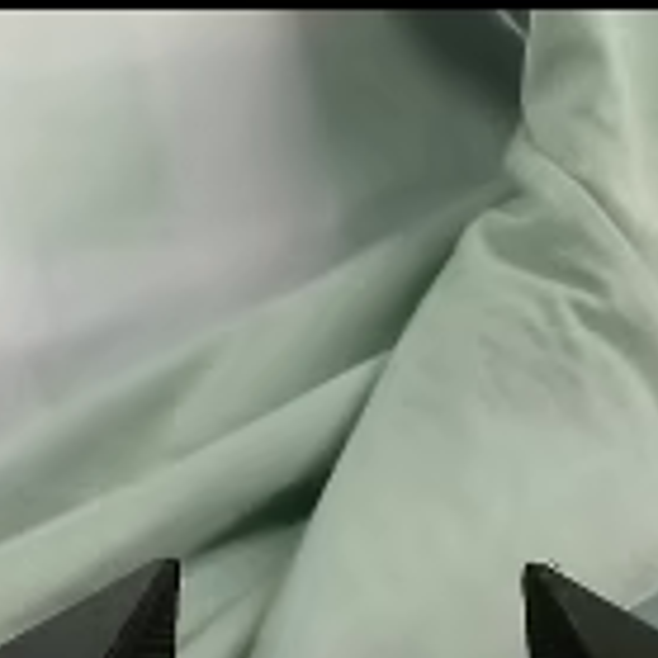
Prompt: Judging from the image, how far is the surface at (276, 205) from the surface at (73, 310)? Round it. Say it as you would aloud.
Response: Two inches

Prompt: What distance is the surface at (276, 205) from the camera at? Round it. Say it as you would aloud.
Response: Eleven inches

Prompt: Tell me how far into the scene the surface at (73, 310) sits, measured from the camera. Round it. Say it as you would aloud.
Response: Ten inches

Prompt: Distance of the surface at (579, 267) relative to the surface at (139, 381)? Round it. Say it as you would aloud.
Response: Four inches

